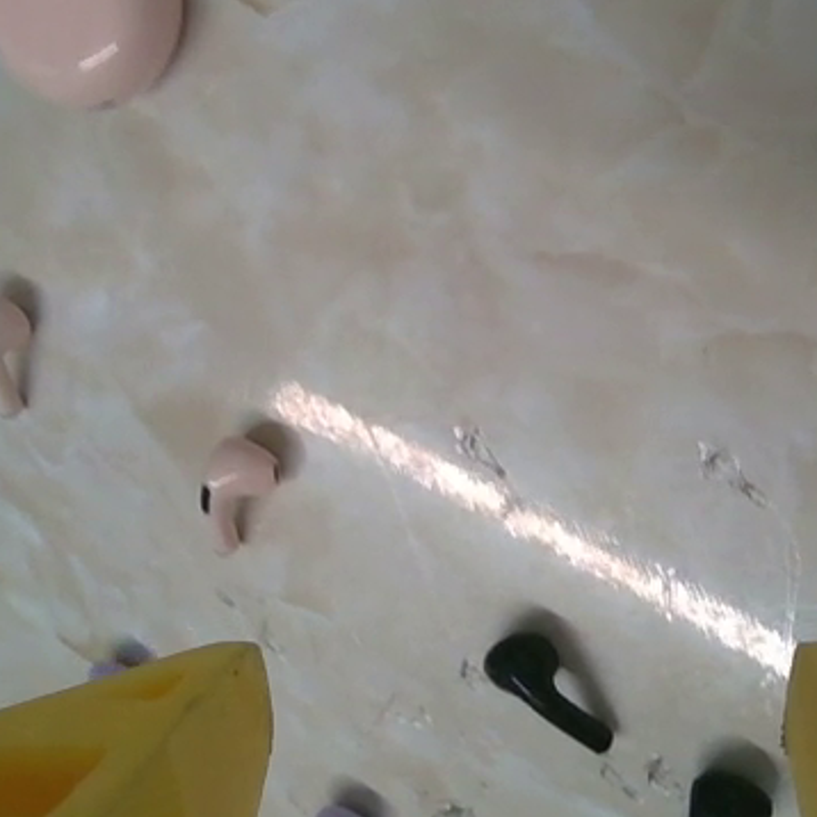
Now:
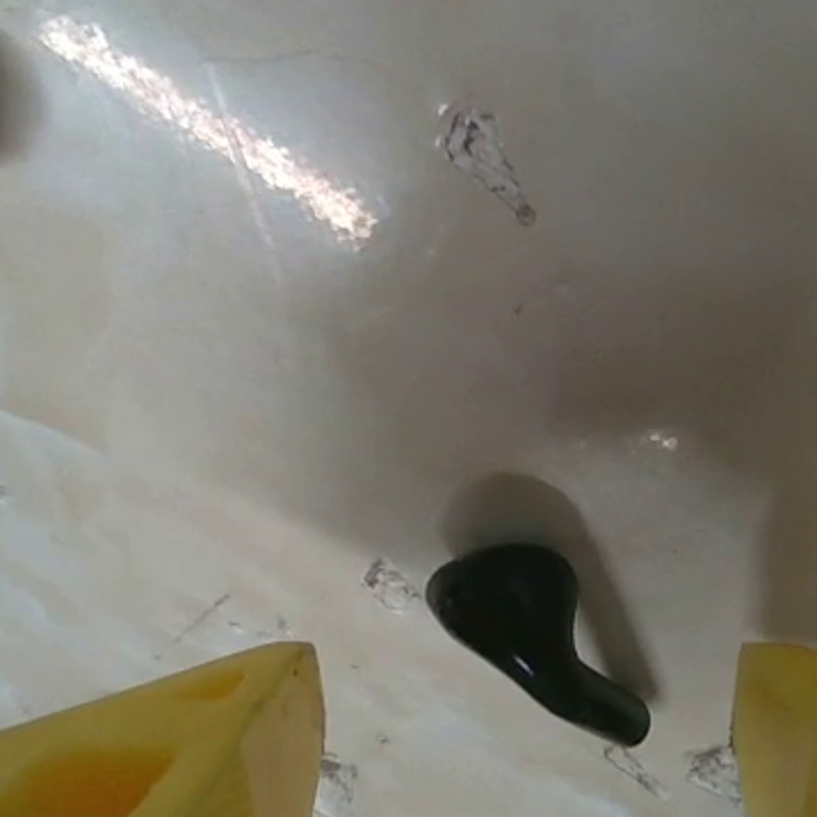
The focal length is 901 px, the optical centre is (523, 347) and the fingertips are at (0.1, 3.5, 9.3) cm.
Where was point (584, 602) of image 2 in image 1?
[568, 670]
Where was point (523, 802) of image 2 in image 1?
out of view
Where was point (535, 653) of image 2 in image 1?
[534, 689]
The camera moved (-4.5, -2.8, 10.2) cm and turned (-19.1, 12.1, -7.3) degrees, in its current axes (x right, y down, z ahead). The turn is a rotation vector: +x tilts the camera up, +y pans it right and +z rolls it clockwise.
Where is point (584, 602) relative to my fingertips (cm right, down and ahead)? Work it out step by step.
Same point in image 1: (568, 670)
Lens distortion: small
Corrected for the turn = (568, 670) rotated by (19.1, -12.1, 7.3) degrees = (357, 350)
Parallax in y = 350 - 602 = -252 px
Pixels from centre = 350 - 347 = 3 px
Depth = (focal length * move down - pixels from centre * move ahead) / parallax = (901 * (-2.8) - 3 * 10.2) / (-252) = (-2522.8 - 30.6) / (-252) = -2553.4 / (-252) = 10.1 cm
Right of the camera = (x - centre x) * depth / focal length = (584 - 523) * 10.1 / 901 = 0.7 cm
Down from the camera = (y - centre y) * depth / focal length = (602 - 347) * 10.1 / 901 = 2.9 cm
Offset = (right, down, depth) - fingertips = (0.7, 2.9, 10.1) - (0.1, 3.5, 9.3) = (0.6, -0.6, 0.8) cm
Between the fingers? maybe
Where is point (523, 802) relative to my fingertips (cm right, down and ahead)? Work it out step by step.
Same point in image 1: out of view, so can't triangulate
Estimated depth: about 12.1 cm
Right of the camera = (x - centre x) * depth / focal length = (523 - 523) * 12.1 / 901 = 0.0 cm
Down from the camera = (y - centre y) * depth / focal length = (802 - 347) * 12.1 / 901 = 6.1 cm
Offset = (right, down, depth) - fingertips = (0.0, 6.1, 12.1) - (0.1, 3.5, 9.3) = (-0.1, 2.6, 2.8) cm
Between the fingers? no
